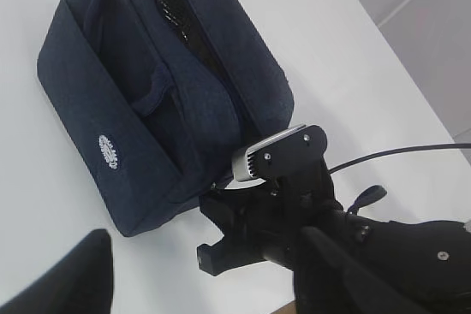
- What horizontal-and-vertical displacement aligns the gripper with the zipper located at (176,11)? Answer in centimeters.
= left: 2.1 / up: 5.3
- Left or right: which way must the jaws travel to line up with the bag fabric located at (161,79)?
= left
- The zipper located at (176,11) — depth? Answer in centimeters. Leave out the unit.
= 34.9
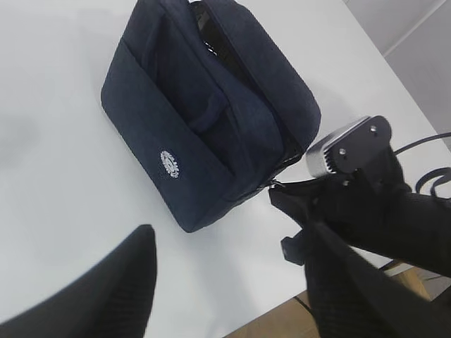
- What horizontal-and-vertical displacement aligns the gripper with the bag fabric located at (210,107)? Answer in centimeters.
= left: 1.7 / up: 0.6
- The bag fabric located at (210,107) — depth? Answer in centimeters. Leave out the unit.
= 29.9
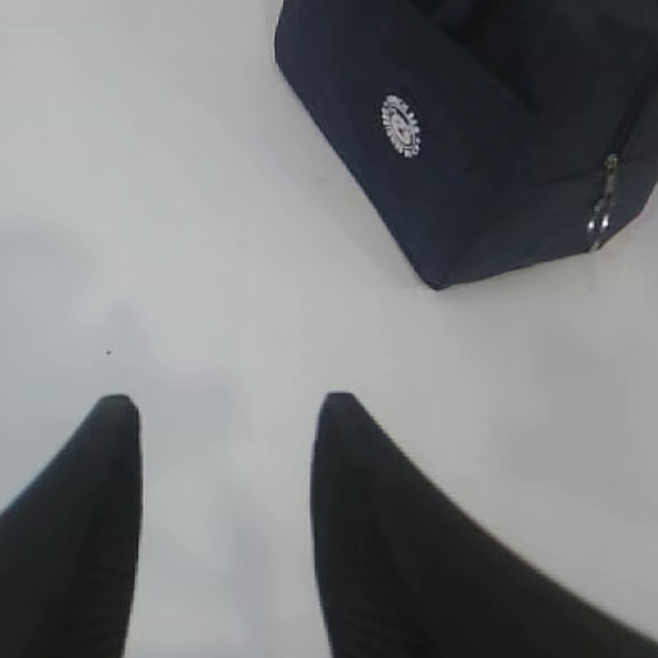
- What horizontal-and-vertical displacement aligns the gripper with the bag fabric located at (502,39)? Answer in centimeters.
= right: 10.4 / up: 3.2
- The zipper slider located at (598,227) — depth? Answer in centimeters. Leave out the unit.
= 36.0
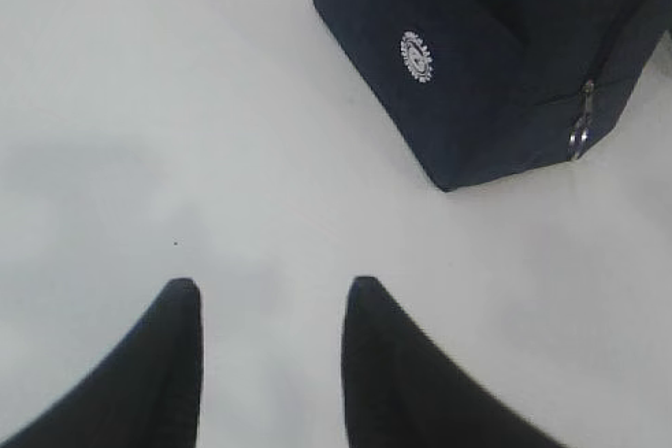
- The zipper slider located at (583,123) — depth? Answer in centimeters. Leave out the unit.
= 34.7
